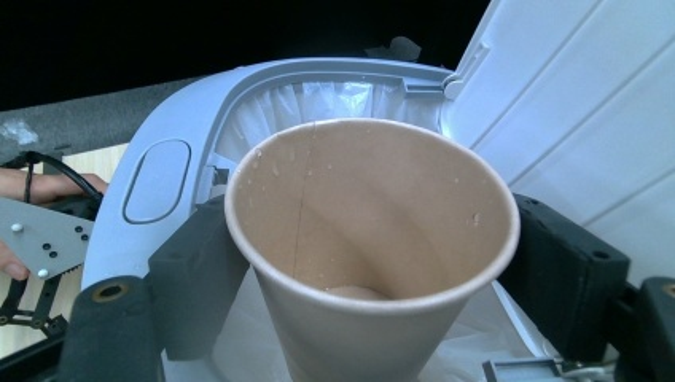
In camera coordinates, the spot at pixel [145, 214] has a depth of 5.0 inches.
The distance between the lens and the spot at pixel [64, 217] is 9.9 inches.
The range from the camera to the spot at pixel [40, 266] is 9.9 inches.
